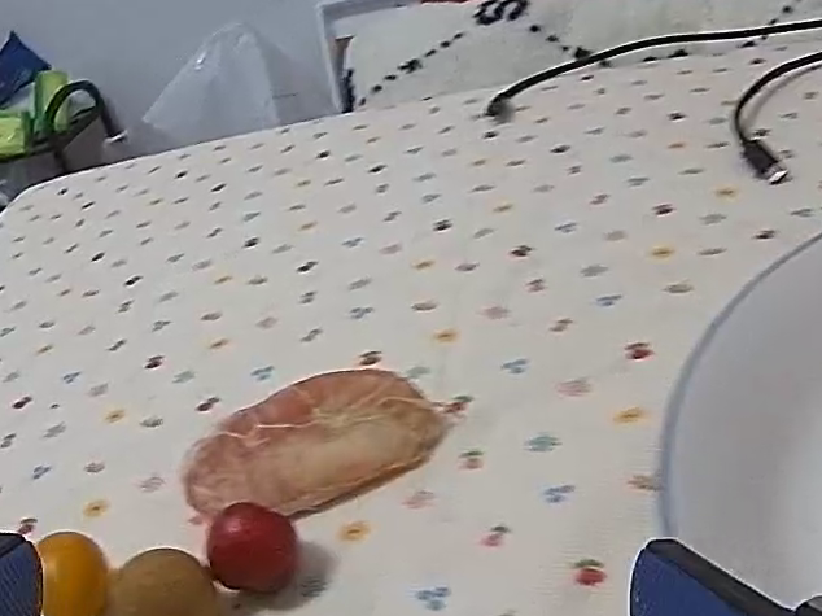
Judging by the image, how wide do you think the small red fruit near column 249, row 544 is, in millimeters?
23 mm
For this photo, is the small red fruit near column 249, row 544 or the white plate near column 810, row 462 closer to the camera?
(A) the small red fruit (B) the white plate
(B) the white plate
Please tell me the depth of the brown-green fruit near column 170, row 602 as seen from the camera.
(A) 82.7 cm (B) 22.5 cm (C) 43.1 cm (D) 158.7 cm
(B) 22.5 cm
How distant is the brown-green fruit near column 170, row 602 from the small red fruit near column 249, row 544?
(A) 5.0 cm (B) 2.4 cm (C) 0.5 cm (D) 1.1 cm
(B) 2.4 cm
